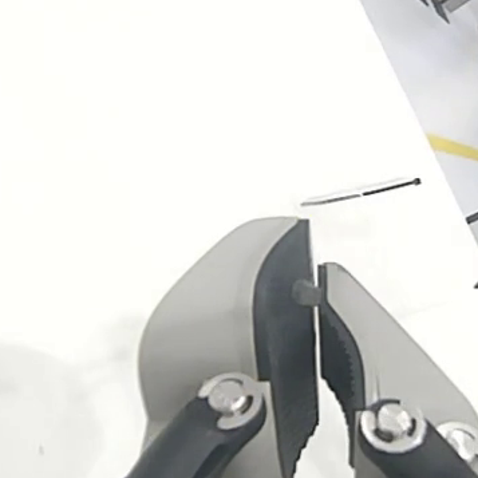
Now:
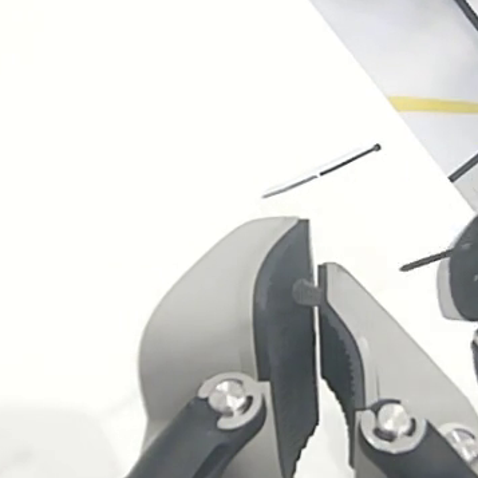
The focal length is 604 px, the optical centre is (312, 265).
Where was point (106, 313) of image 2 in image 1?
[151, 278]
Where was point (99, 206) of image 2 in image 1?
[160, 176]
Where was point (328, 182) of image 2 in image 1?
[368, 202]
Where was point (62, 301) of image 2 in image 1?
[115, 257]
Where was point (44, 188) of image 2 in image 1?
[116, 146]
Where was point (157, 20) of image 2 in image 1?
[237, 11]
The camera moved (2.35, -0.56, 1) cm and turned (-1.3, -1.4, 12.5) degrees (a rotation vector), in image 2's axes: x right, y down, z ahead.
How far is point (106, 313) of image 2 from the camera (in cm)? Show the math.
Match in image 1: (151, 278)
Lens distortion: small
Corrected for the turn = (151, 278) rotated by (1.3, 1.4, -12.5) degrees = (172, 297)
Shift in x = 172 − 106 = 66 px
Pixels from centre = 172 − 312 = -140 px
Depth = (focal length × move right − pixels from centre × move ahead) ÷ shift = (604 × 2.35 − (-140) × 1) ÷ 66 = (1419.4 − (-140)) ÷ 66 = 1559.4 ÷ 66 = 23.6 cm
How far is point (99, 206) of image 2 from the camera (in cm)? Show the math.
Match in image 1: (160, 176)
Lens distortion: small
Corrected for the turn = (160, 176) rotated by (1.3, 1.4, -12.5) degrees = (158, 196)
Shift in x = 158 − 99 = 59 px
Pixels from centre = 158 − 312 = -154 px
Depth = (focal length × move right − pixels from centre × move ahead) ÷ shift = (604 × 2.35 − (-154) × 1) ÷ 59 = (1419.4 − (-154)) ÷ 59 = 1573.4 ÷ 59 = 26.7 cm
